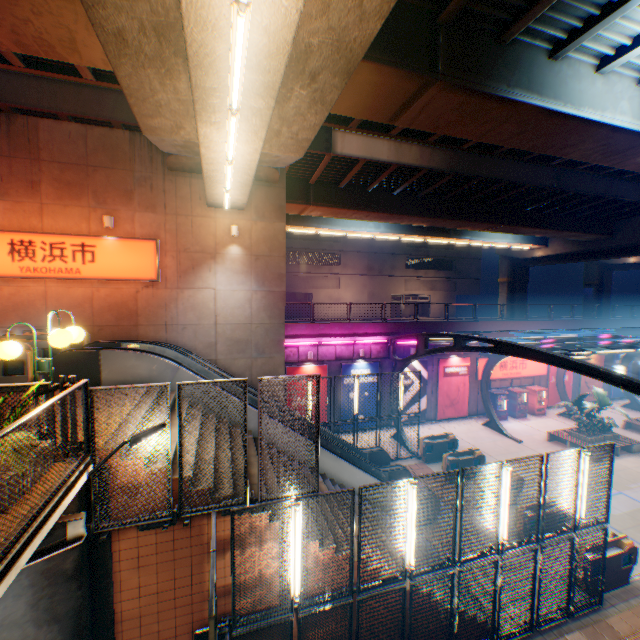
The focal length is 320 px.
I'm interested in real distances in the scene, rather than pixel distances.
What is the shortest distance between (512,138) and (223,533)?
13330 mm

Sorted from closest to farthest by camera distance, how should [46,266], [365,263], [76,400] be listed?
[76,400] → [46,266] → [365,263]

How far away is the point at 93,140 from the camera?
39.4ft

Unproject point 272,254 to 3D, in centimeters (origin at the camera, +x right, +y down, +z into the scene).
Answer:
(-212, -292, 1428)

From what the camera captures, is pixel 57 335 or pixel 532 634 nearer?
pixel 57 335

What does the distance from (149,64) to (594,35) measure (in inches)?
399

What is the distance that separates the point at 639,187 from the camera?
21172mm

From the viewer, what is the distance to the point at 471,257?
47688 mm

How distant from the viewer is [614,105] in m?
9.33

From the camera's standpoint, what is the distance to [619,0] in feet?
23.0

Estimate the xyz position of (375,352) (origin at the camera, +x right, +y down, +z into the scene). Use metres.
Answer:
(3.62, 2.12, 20.86)

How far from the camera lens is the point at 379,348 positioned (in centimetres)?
2092

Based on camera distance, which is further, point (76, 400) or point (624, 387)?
point (624, 387)

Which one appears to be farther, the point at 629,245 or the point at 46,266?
the point at 629,245

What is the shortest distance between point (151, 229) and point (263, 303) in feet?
17.5

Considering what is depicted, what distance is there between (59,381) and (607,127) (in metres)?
17.1

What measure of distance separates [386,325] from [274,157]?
13.4 meters

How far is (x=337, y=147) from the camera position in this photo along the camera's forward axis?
48.9ft

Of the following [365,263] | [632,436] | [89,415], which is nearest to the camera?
[89,415]

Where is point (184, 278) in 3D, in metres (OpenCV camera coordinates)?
(-5.62, -1.72, 13.27)

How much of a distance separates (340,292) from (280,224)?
27981 millimetres

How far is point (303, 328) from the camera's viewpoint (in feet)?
63.5

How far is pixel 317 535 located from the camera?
6375 mm
